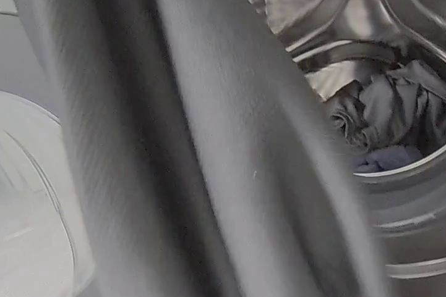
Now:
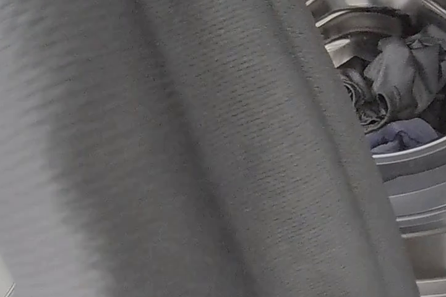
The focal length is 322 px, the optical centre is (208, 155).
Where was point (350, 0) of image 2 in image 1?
[354, 25]
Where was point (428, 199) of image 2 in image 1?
[387, 216]
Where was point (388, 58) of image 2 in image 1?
[377, 92]
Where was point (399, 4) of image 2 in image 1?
[394, 33]
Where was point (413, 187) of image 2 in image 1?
[379, 206]
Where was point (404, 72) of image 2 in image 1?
[385, 110]
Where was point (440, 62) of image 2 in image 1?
[417, 98]
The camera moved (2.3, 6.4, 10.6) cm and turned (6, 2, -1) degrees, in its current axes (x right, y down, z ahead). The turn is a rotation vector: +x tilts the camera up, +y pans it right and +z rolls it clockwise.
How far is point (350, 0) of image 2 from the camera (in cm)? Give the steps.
Match in image 1: (354, 25)
Lens distortion: too large to triangulate
Estimated depth ≈ 39.5 cm
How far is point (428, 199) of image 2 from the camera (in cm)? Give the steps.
Match in image 1: (387, 216)
Lens distortion: too large to triangulate
Estimated depth ≈ 18.0 cm
